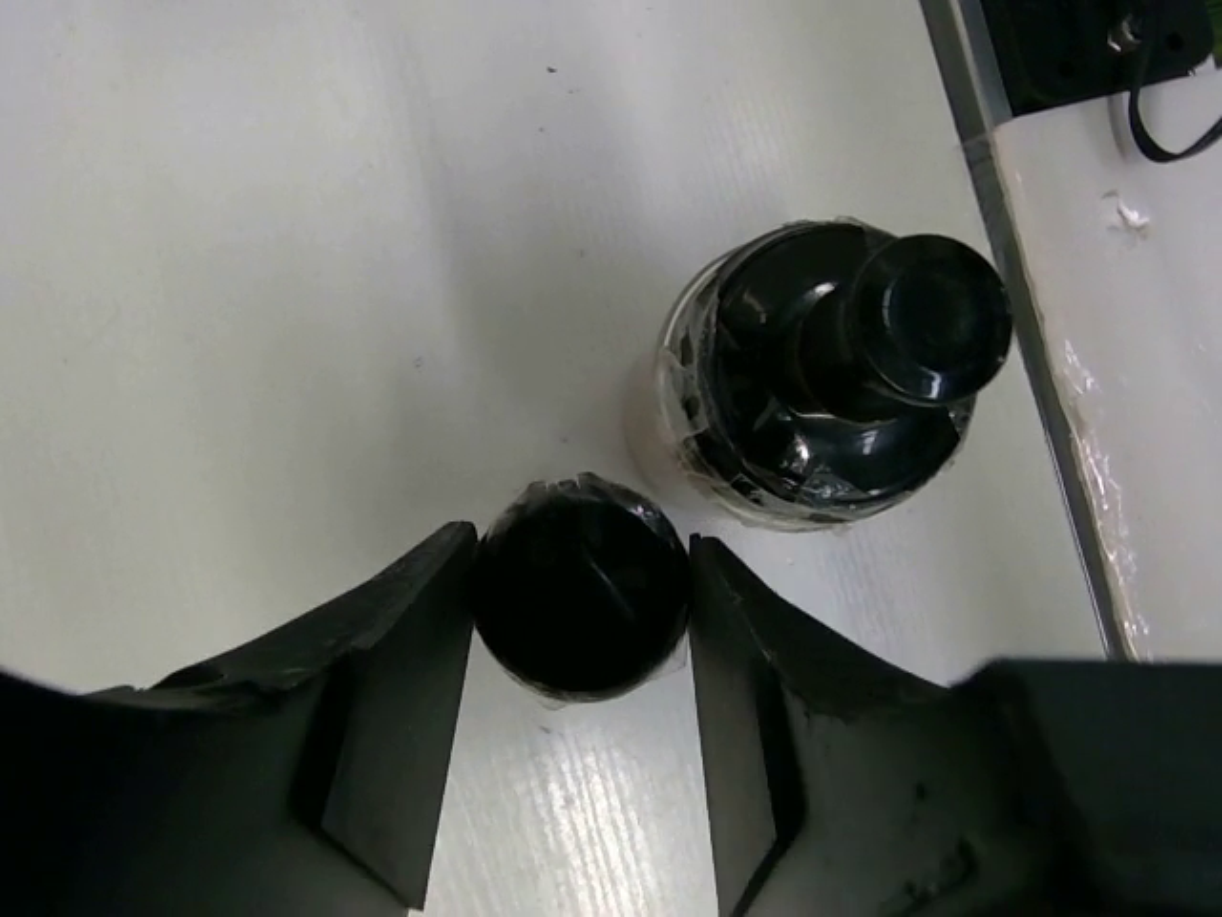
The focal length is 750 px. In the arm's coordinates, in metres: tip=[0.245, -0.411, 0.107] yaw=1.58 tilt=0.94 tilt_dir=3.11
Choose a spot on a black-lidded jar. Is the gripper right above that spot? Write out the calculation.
Black-lidded jar: at (825, 362)
Where the gripper would land: (580, 549)
Error right in the picture ≈ 0.038 m
Error up in the picture ≈ 0.032 m
Picture right, in the arm's axes = (cos(yaw), sin(yaw)) = (cos(1.58), sin(1.58)) = (-0.009, 1.000)
Picture up, in the arm's axes = (-sin(yaw), cos(yaw)) = (-1.000, -0.009)
Move = error right * picture right + error up * picture up = 0.038 * (-0.009, 1.000) + 0.032 * (-1.000, -0.009) = (-0.032, 0.038) m
Target = tip + move = (0.245, -0.411) + (-0.032, 0.038) = (0.213, -0.373) m
Distance to move = sqrt((-0.032)^2 + 0.038^2) = 0.050 m
Lined up (within 0.02 m)? 0.050 >= 0.02, so no
